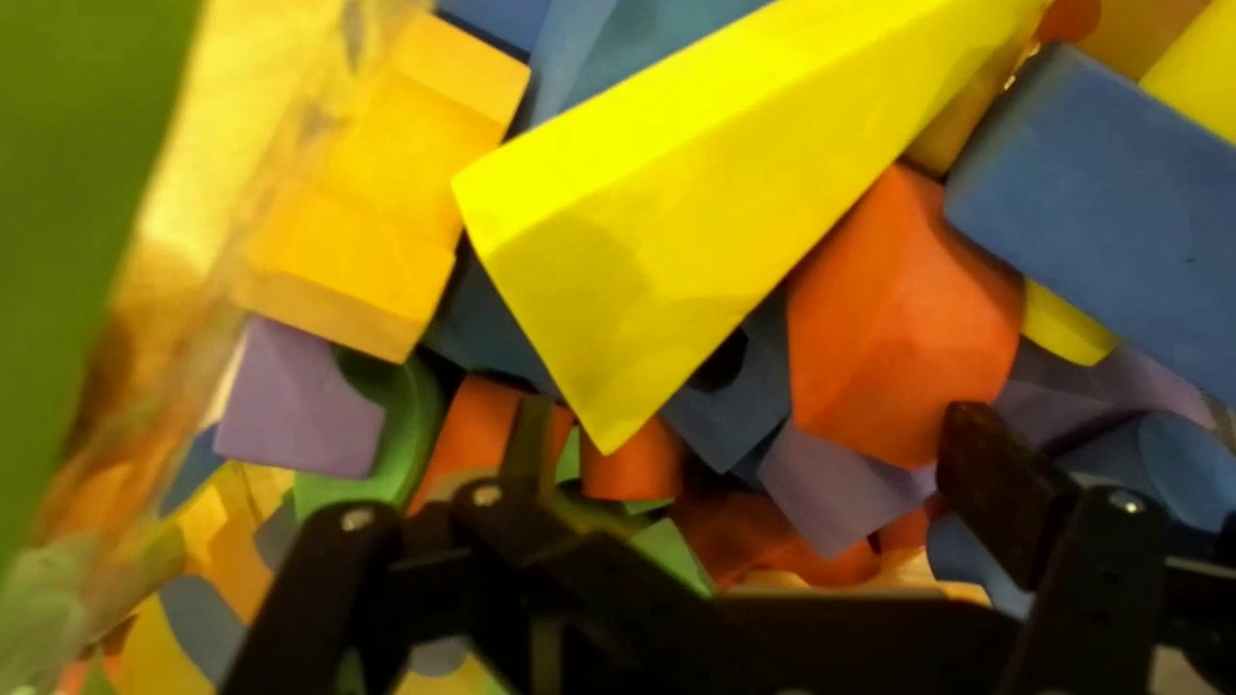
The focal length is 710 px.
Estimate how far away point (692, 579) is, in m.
0.21
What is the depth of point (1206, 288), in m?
0.13
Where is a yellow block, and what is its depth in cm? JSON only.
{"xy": [650, 208], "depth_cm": 13.8}
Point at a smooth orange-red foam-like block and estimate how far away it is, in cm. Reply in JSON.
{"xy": [908, 302], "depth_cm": 14.4}
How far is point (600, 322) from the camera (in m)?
0.15
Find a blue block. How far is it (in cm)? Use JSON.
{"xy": [1092, 180], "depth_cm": 13.0}
